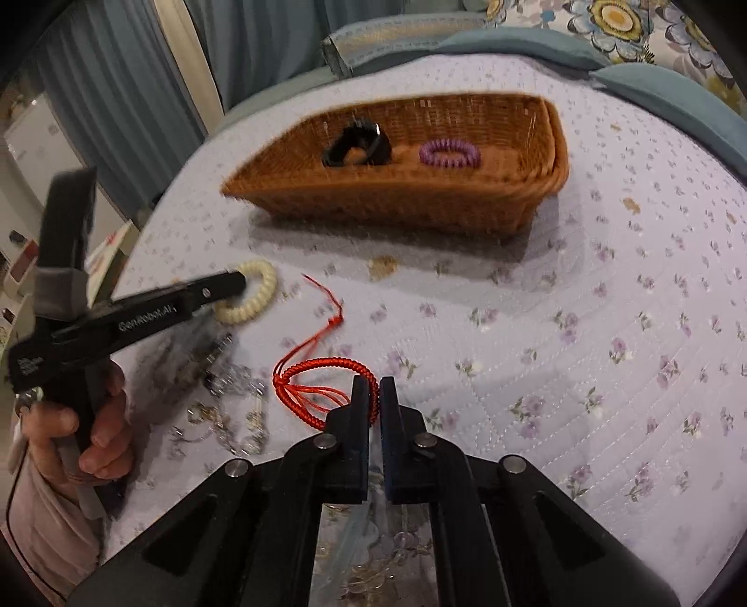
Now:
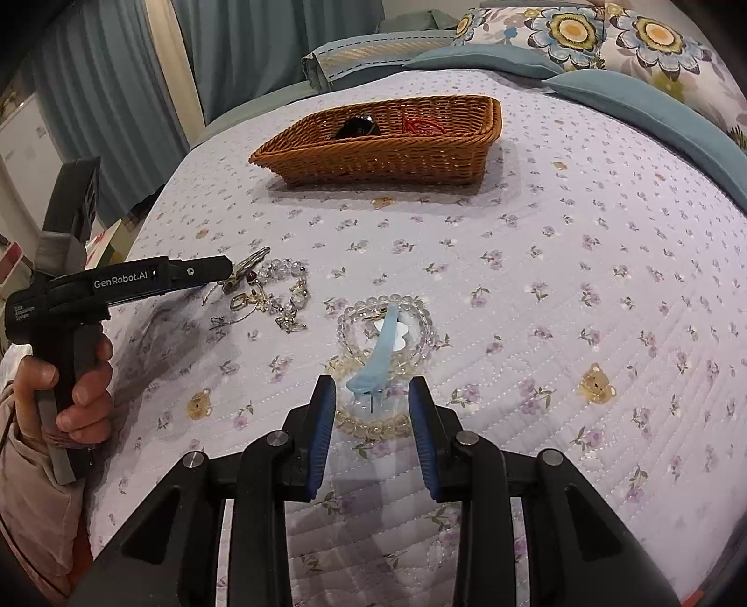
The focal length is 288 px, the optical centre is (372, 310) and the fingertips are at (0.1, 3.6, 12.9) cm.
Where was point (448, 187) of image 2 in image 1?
[480, 242]
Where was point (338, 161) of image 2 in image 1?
[325, 200]
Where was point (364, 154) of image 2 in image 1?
[359, 195]
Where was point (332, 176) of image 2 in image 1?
[322, 212]
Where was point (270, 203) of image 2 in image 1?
[246, 249]
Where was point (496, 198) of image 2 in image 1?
[550, 272]
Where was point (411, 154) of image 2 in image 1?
[426, 200]
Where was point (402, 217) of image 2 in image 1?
[407, 303]
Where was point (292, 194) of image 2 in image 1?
[274, 235]
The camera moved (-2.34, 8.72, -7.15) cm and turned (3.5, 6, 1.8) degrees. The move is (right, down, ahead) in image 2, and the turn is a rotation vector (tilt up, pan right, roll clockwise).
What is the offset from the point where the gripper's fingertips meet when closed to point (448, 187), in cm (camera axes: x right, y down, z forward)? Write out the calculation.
In image 1: (480, 242)
Lens distortion: too large to triangulate
Estimated depth: about 26.2 cm
Right of the camera: about 7.6 cm
Down from the camera: about -12.4 cm
From the fingertips = (right, down, depth) - fingertips = (7.6, -12.4, 26.2) - (0.1, 3.6, 12.9) = (7.5, -16.0, 13.3) cm
Would the fingertips close on that exact spot? no
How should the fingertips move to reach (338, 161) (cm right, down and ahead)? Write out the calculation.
In image 1: (325, 200)
Lens distortion: too large to triangulate
Estimated depth: about 26.7 cm
Right of the camera: about -3.5 cm
Down from the camera: about -15.4 cm
From the fingertips = (right, down, depth) - fingertips = (-3.5, -15.4, 26.7) - (0.1, 3.6, 12.9) = (-3.6, -19.0, 13.8) cm
Would the fingertips close on that exact spot? no
